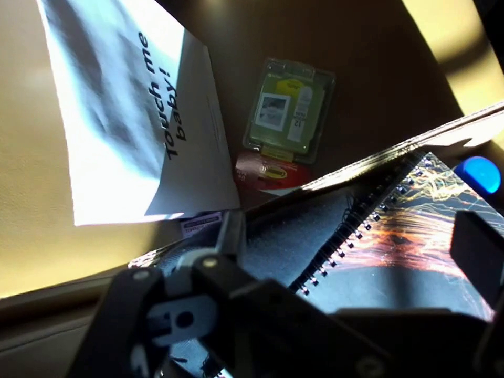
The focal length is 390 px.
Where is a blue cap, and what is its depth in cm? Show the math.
Position in the image: (482, 175)
Opposite edges: (465, 160), (498, 188)
Size in the image = √((498 − 465)² + (188 − 160)²) = 43 px
Physical size ≈ 3.2 cm
Distance = focal length × physical size / size in the image = 390 × 3.2 / 43 = 29.0 cm
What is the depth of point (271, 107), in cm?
52.8
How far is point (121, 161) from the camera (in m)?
0.28
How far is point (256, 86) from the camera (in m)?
0.55
